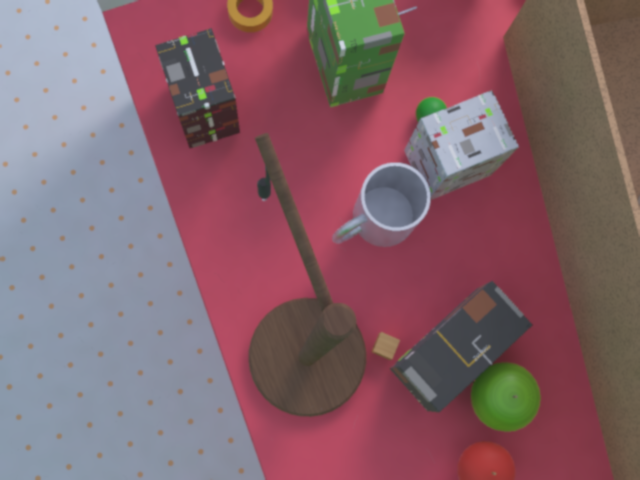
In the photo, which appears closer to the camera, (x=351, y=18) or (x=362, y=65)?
(x=351, y=18)

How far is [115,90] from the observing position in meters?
1.714

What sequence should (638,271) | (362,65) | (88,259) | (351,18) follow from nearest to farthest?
(638,271) < (351,18) < (362,65) < (88,259)

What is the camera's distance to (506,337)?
91.7 cm

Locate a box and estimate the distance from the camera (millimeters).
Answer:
[461,347], 913 millimeters

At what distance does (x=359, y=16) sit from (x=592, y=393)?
18.94 inches

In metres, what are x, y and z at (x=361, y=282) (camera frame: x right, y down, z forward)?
(0.046, 0.047, 0.996)

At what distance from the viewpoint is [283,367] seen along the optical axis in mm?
962

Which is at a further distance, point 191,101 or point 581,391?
point 581,391

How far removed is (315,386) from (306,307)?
0.280 ft

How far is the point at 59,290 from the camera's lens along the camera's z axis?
5.394ft

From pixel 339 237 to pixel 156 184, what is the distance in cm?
83.2

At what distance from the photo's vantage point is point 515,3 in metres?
1.062

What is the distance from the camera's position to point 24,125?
1693 mm

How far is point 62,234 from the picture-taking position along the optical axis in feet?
5.452

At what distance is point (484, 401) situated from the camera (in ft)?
3.036

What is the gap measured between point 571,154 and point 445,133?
0.131 metres

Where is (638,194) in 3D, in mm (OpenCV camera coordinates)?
(364, -52, 1026)
